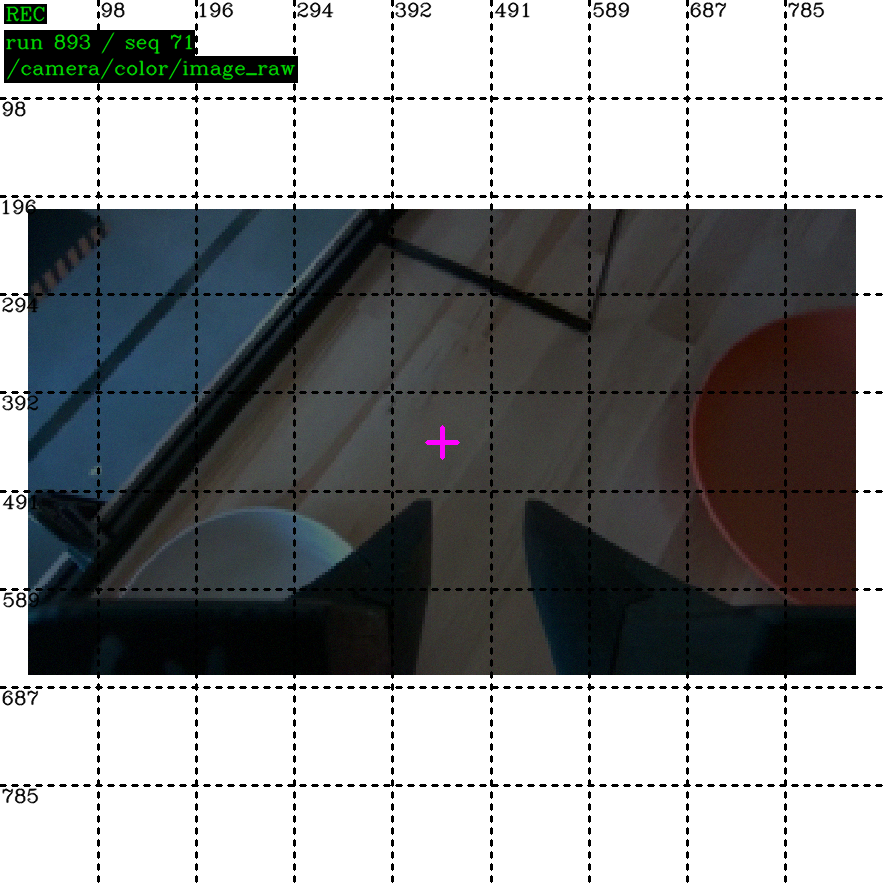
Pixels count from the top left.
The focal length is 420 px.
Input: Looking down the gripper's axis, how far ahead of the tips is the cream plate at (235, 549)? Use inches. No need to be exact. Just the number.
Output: 6
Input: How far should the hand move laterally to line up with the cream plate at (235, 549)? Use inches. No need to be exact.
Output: left 6
